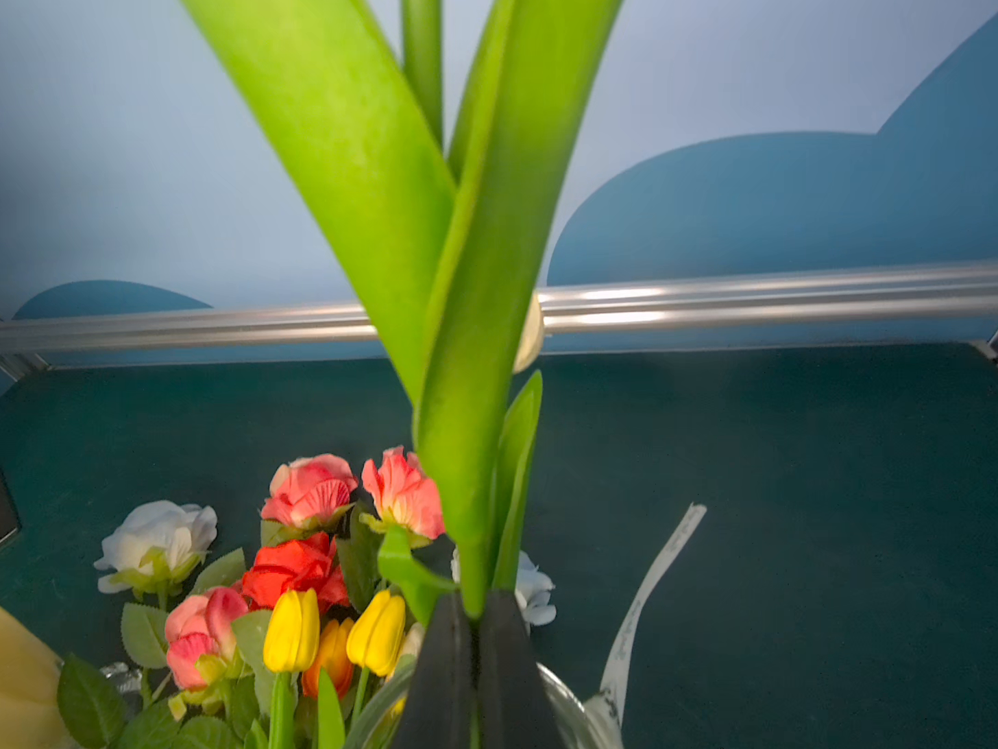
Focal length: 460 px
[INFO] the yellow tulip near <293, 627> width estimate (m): 0.033
